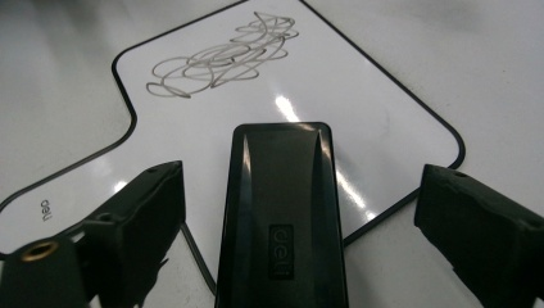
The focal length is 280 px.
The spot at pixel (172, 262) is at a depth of 14.1cm.
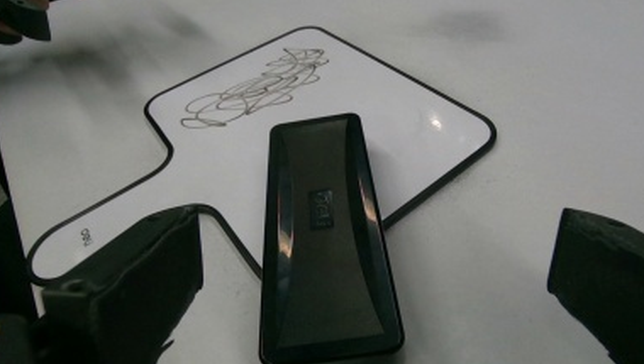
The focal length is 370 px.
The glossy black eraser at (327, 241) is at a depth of 14.8cm.
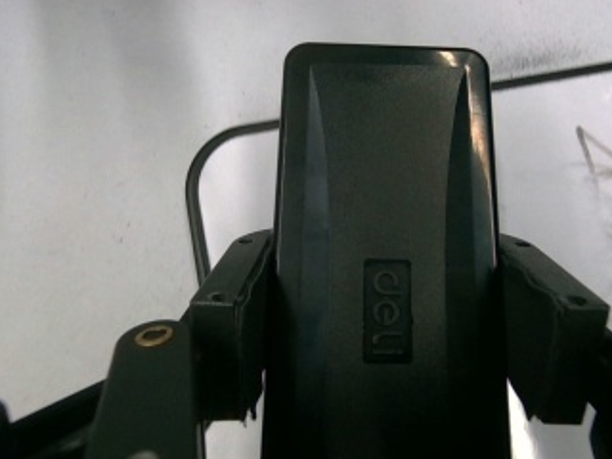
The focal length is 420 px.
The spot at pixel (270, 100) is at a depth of 13.1cm.
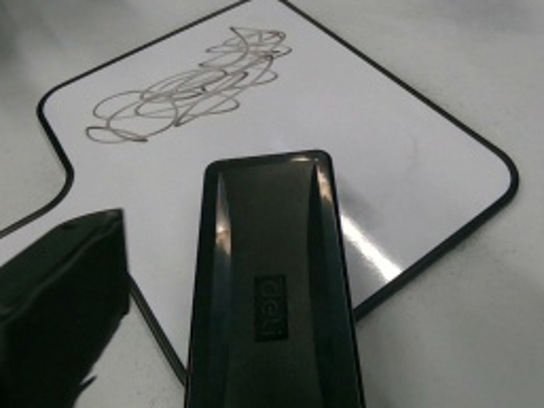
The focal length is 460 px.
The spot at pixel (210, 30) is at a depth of 27.9cm.
